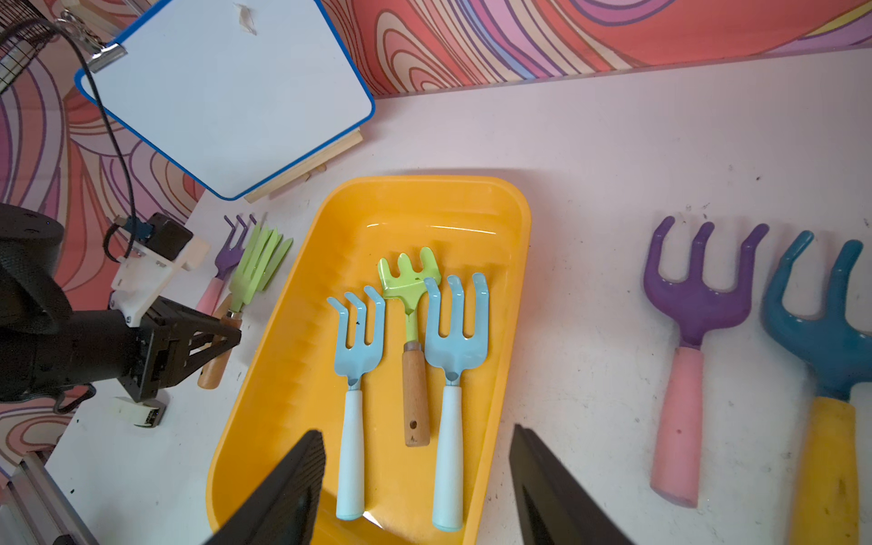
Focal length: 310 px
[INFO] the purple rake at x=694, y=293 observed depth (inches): 10
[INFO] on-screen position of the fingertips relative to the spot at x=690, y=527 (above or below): above
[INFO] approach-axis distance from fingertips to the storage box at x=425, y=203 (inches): 12
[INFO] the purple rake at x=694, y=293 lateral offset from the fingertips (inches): right by 9
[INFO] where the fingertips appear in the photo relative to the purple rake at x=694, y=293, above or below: below
